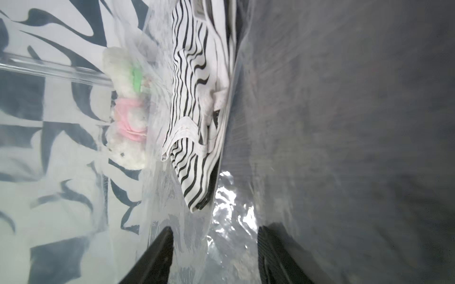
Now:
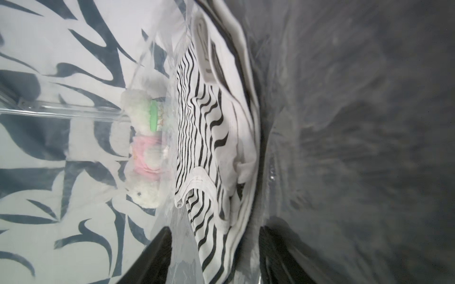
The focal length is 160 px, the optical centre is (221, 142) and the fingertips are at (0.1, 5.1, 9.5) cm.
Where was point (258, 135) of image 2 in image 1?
[231, 68]
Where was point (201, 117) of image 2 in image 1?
[187, 67]
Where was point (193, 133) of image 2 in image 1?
[179, 88]
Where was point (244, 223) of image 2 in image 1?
[219, 148]
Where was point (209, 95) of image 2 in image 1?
[195, 46]
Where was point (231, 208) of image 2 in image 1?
[208, 136]
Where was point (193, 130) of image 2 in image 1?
[179, 85]
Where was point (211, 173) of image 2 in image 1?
[194, 117]
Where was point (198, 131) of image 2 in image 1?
[183, 83]
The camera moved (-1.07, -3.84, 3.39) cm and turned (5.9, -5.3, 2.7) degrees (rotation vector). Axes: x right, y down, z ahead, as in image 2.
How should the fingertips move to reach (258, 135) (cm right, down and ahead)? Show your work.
Same point in image 1: (231, 68)
Lens distortion: small, but non-square pixels can throw off triangulation
Depth ≈ 10.1 cm
Right of the camera = (x - centre x) * depth / focal length = (258 - 221) * 10.1 / 160 = 2.3 cm
Down from the camera = (y - centre y) * depth / focal length = (135 - 142) * 10.1 / 160 = -0.4 cm
From the fingertips = (right, down, depth) - fingertips = (2.3, -0.4, 10.1) - (0.1, 5.1, 9.5) = (2.2, -5.5, 0.6) cm
Between the fingers? no
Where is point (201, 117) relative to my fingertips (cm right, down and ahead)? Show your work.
Same point in image 1: (187, 67)
Lens distortion: small, but non-square pixels can throw off triangulation
Depth ≈ 15.5 cm
Right of the camera = (x - centre x) * depth / focal length = (201 - 221) * 15.5 / 160 = -1.9 cm
Down from the camera = (y - centre y) * depth / focal length = (117 - 142) * 15.5 / 160 = -2.4 cm
From the fingertips = (right, down, depth) - fingertips = (-1.9, -2.4, 15.5) - (0.1, 5.1, 9.5) = (-2.0, -7.5, 6.0) cm
Between the fingers? no
